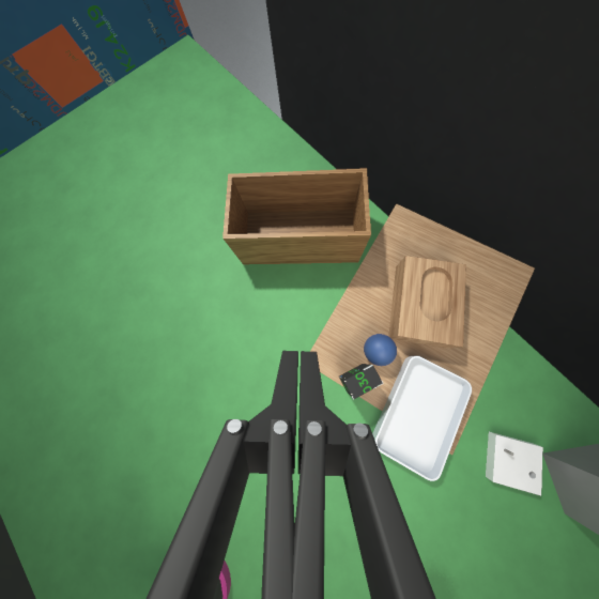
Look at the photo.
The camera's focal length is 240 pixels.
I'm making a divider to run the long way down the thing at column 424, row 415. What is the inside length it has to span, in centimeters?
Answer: 16.9
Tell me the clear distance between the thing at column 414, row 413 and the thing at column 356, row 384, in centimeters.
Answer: 4.1
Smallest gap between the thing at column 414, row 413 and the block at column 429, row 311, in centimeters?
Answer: 2.6
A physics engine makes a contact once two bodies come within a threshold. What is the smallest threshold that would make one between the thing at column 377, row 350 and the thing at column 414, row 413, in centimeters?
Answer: 2.5
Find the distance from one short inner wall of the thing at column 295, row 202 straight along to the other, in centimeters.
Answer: 23.0
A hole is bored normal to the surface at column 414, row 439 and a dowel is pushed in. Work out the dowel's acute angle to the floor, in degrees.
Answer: 90
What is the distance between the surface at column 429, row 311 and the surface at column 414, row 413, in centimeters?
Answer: 18.2
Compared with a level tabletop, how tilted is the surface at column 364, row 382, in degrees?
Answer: 0
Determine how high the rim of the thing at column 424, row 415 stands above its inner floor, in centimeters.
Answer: 2.2
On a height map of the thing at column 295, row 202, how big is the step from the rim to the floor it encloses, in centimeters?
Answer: 11.1
